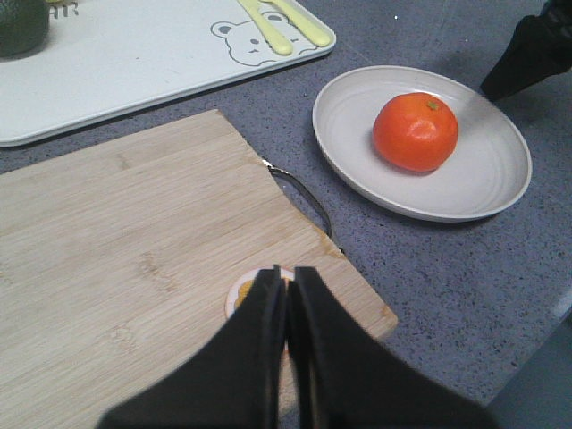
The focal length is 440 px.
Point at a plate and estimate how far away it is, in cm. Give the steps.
Location: (483, 178)
Endpoints: (313, 104), (528, 185)
Size in the image = √((528 - 313)² + (185 - 104)²) = 230 px
Real size ≈ 19.4 cm
Distance = focal length · real size / size in the image = 440 · 19.4 / 230 = 37.1 cm
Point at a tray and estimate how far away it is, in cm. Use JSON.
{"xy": [161, 63], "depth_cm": 44.7}
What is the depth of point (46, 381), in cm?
23.4
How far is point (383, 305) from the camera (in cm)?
28.8
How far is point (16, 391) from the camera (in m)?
0.229
